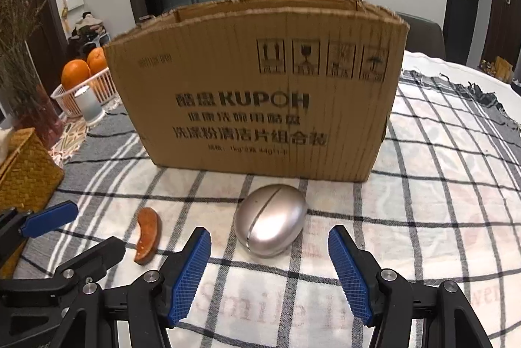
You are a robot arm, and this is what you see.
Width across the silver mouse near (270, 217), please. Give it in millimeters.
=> 59 millimeters.
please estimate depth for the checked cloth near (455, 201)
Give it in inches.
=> 7.1 inches.
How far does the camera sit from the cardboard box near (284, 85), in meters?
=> 0.143 meters.
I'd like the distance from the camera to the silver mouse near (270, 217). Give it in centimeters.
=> 16.0 centimeters.
